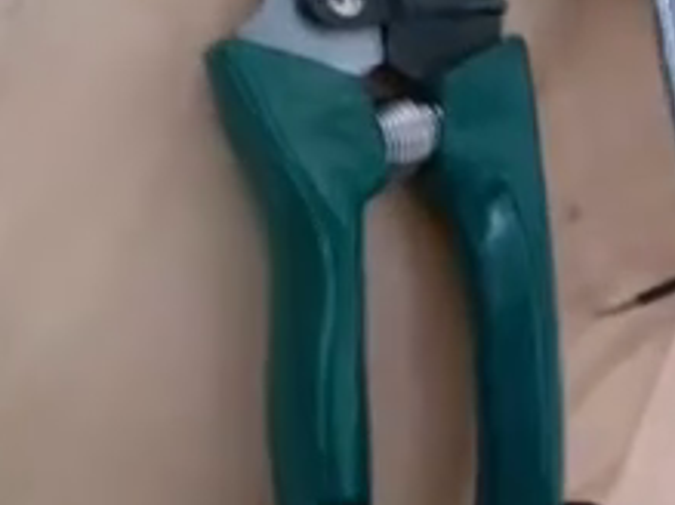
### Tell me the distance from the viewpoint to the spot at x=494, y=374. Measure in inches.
5.7 inches

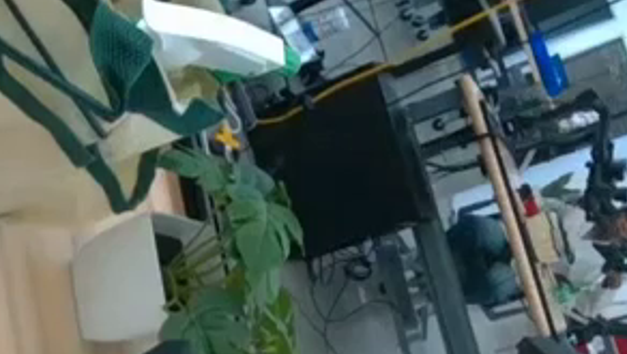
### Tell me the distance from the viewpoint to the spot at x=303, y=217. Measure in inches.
105.7 inches

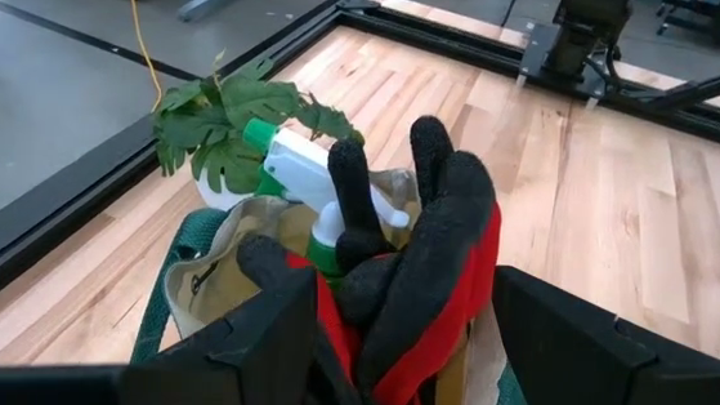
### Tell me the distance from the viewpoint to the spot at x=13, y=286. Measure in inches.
12.7 inches

